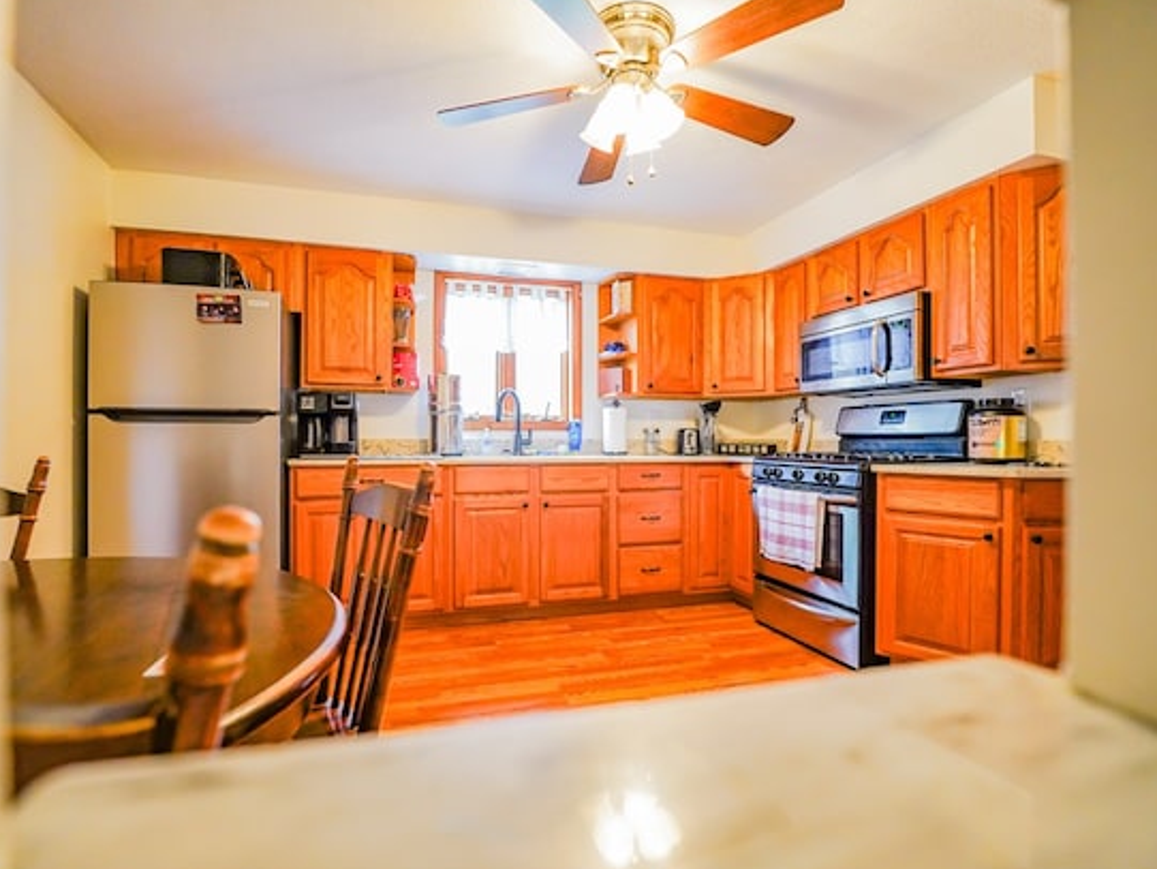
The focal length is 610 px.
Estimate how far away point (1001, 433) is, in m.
2.549
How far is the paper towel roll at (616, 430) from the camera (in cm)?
383.6
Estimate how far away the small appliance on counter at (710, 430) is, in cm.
407.0
